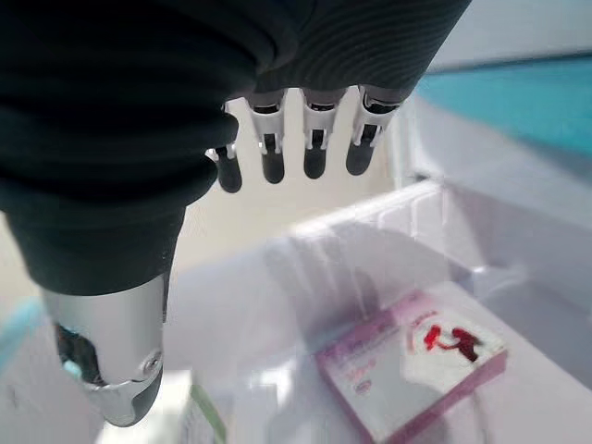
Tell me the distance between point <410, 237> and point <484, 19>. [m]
About 0.173 m.

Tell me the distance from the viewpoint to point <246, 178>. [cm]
48.9 cm or so.

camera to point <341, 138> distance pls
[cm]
Approximately 50.9 cm.

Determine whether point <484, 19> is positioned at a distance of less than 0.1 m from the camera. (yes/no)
No

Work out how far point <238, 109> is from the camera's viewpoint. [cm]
Somewhere near 44.2 cm.

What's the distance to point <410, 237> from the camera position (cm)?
27.6 cm from the camera.

